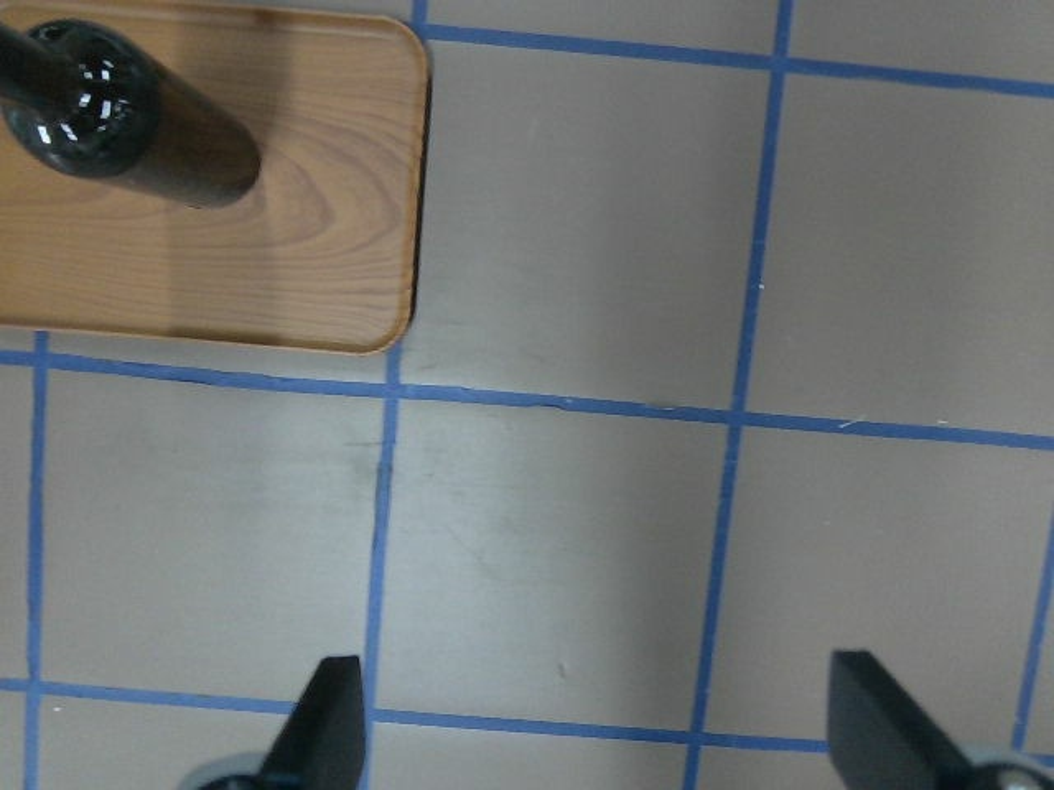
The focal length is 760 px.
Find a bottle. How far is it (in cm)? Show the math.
Pixel: (89, 102)
Opposite edges: (108, 181), (141, 52)
Size in pixels = sqrt((141 - 108)**2 + (181 - 52)**2) = 133 px
True size ~ 6.2 cm
Depth = focal length * true size / size in pixels = 760 * 6.2 / 133 = 35.4 cm
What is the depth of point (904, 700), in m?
0.124
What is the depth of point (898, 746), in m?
0.118
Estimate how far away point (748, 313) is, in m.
0.527
